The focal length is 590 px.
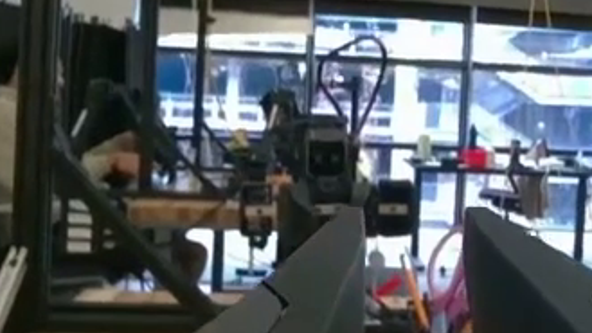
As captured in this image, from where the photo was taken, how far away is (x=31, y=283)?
77.4 centimetres

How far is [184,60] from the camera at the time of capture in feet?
12.556

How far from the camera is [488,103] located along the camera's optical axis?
15.658 feet

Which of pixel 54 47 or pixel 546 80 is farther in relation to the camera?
pixel 546 80

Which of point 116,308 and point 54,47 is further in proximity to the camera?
point 116,308

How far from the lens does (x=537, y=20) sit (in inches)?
184.32

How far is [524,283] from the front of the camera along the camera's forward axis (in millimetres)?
73

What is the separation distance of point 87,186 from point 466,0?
14.861 ft

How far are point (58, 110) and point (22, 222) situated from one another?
0.466ft

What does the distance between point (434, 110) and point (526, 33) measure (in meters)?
1.016

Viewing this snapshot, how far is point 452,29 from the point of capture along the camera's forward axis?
4763 mm

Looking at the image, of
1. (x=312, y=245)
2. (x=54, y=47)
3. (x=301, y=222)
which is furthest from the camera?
(x=54, y=47)

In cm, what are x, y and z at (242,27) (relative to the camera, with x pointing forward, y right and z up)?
(487.6, -43.3, 114.5)

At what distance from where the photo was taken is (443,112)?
482.4 cm

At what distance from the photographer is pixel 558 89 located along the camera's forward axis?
4.681 metres

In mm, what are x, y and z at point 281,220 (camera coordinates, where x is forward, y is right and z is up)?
(599, -13, -54)

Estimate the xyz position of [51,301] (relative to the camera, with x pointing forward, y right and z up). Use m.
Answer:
(0.840, -0.325, -0.180)

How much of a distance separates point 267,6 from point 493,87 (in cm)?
201.0

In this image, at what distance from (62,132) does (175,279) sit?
23.0 centimetres

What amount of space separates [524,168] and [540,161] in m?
0.165

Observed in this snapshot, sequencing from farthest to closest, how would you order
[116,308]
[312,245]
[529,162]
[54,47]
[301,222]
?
[529,162] → [116,308] → [54,47] → [301,222] → [312,245]

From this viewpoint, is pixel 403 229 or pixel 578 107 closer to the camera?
pixel 403 229

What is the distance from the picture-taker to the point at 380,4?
15.782ft
